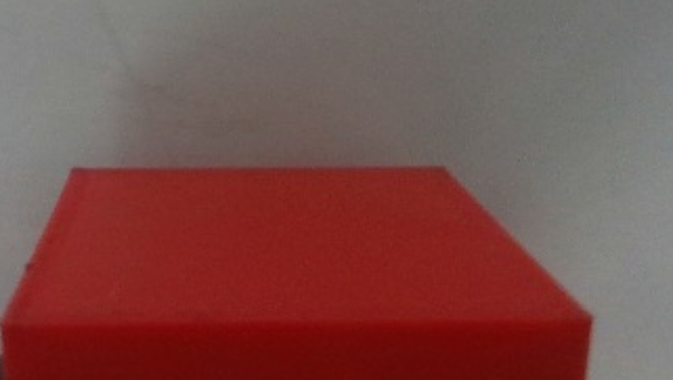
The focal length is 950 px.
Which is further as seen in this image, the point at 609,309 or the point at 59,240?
the point at 609,309

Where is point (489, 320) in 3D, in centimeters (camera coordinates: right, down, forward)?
(1.3, 1.1, 8.4)

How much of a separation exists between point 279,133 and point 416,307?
0.050 meters

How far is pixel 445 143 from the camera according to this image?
5.31 inches

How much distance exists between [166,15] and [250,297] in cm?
5.3

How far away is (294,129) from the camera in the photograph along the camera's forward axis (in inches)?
5.09

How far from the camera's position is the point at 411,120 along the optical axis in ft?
0.436

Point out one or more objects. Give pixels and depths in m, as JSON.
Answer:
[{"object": "cube", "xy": [290, 353], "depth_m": 0.079}]

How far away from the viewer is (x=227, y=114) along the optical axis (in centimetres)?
12.7

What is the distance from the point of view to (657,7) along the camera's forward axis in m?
0.138

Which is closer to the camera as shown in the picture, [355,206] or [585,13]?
[355,206]

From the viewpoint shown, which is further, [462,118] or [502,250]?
[462,118]

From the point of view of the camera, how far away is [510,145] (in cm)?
13.7

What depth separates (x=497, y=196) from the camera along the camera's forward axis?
13.9 cm

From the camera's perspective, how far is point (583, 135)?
0.139m

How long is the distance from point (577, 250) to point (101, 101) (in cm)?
7.1

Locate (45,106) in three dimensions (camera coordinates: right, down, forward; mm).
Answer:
(-38, -11, 121)
